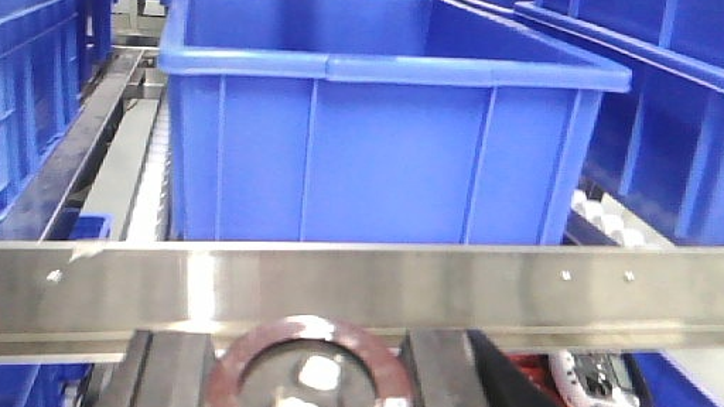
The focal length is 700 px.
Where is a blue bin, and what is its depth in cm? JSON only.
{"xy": [342, 115], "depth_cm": 52.1}
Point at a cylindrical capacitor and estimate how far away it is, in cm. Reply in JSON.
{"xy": [308, 396], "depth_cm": 9.6}
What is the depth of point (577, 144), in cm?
56.5
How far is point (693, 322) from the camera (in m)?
0.63
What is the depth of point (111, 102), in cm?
99.9
